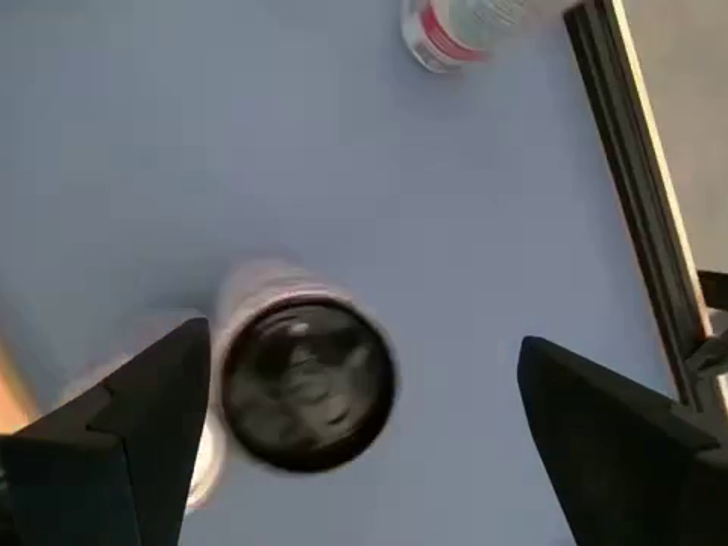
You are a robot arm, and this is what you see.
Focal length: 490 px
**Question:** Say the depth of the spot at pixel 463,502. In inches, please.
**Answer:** 13.2 in.

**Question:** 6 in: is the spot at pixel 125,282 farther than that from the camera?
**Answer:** Yes.

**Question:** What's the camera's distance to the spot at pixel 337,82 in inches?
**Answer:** 11.2 in.

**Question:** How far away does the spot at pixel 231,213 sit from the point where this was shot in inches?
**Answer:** 10.9 in.

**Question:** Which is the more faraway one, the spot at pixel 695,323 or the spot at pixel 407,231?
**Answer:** The spot at pixel 695,323.

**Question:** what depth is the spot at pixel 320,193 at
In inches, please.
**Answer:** 11.4 in.

